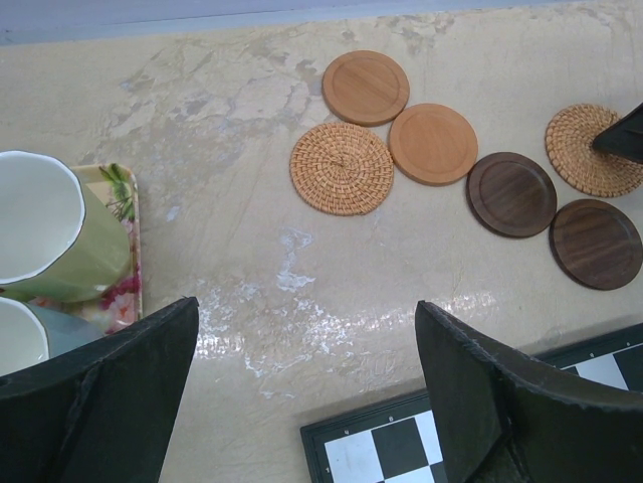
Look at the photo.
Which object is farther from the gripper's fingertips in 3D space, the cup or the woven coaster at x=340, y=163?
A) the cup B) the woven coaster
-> B) the woven coaster
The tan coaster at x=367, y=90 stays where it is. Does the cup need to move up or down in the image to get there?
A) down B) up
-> B) up
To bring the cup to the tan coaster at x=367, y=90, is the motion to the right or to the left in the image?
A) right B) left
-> A) right
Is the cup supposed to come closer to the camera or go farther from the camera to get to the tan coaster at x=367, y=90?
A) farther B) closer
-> A) farther
